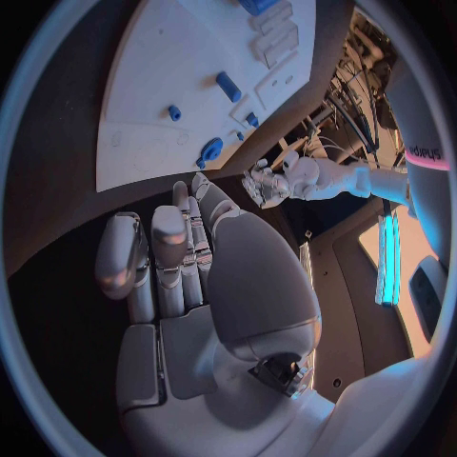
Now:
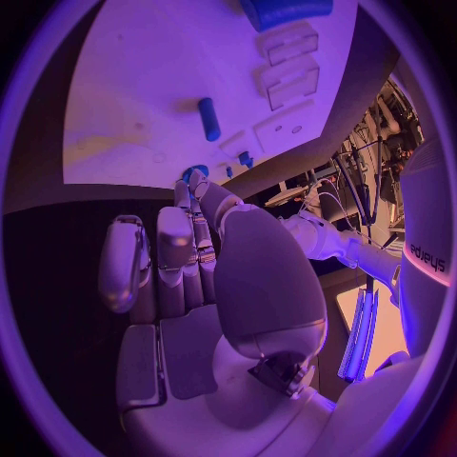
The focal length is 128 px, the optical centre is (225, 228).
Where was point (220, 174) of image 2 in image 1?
[233, 141]
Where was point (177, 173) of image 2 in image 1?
[197, 152]
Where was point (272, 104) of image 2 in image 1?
[268, 63]
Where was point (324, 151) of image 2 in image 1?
[316, 93]
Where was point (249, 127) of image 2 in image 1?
[252, 89]
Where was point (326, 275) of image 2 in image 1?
[344, 219]
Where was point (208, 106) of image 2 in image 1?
[225, 77]
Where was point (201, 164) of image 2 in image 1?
[216, 136]
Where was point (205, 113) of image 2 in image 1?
[224, 83]
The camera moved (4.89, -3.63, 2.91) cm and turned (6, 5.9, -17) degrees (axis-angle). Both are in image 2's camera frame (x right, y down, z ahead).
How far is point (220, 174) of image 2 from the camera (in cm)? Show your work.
Same point in image 1: (233, 141)
Lens distortion: too large to triangulate
Depth by eye ≈ 33.5 cm
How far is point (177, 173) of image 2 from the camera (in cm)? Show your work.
Same point in image 1: (197, 152)
Lens distortion: too large to triangulate
Depth by eye ≈ 25.1 cm
